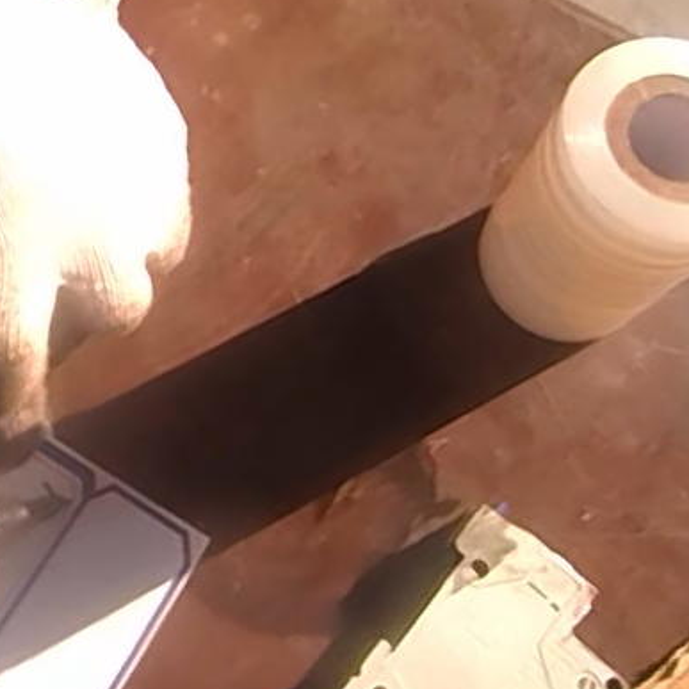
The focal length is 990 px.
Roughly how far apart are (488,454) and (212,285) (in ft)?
0.37

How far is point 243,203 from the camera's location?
368 mm

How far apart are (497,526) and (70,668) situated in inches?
5.55

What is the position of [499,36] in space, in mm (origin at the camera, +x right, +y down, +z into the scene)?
(63, -125, 397)

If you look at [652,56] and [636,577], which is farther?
[636,577]

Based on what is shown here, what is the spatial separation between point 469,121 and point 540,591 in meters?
0.17

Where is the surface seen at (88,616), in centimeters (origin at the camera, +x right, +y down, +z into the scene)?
(-8.2, 8.6, 32.4)

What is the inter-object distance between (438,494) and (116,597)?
11.1 cm

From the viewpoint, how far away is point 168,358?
13.92 inches

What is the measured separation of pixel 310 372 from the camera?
19.85 inches

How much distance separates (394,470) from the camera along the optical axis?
34.8cm

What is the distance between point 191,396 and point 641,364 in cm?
24.4

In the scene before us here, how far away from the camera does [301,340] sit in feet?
1.65

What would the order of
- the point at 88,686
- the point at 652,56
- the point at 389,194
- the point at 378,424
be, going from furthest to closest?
the point at 378,424
the point at 389,194
the point at 88,686
the point at 652,56

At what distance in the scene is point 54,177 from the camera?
28.9 cm

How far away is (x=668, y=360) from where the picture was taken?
1.211 ft

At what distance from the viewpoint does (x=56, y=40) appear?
12.17 inches

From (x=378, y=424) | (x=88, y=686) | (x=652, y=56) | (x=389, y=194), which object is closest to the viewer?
(x=652, y=56)

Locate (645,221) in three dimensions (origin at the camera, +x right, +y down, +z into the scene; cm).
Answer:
(7.9, -3.3, 26.9)

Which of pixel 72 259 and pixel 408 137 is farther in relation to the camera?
pixel 408 137

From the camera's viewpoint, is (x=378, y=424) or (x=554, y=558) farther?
(x=378, y=424)

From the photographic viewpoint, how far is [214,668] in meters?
0.33

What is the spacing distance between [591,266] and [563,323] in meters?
0.05
